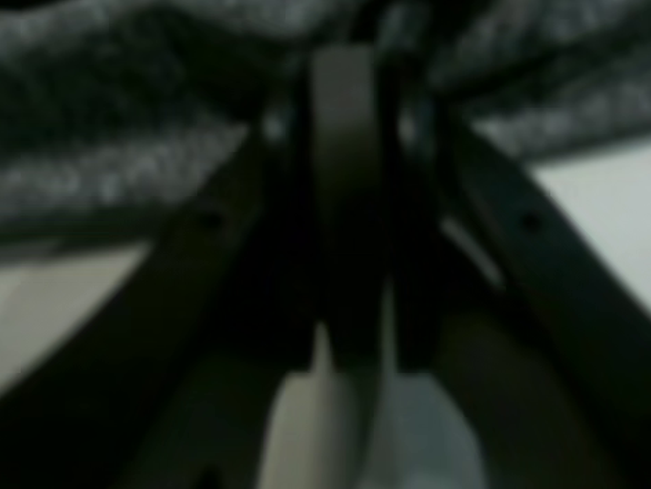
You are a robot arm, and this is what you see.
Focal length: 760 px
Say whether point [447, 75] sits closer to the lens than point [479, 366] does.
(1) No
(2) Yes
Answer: 1
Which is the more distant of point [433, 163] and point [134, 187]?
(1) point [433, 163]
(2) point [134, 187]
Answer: 2
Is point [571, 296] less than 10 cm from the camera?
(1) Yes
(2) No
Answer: 1
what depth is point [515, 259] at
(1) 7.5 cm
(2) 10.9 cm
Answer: 1
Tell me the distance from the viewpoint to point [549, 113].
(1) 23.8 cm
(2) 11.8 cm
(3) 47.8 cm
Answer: 2
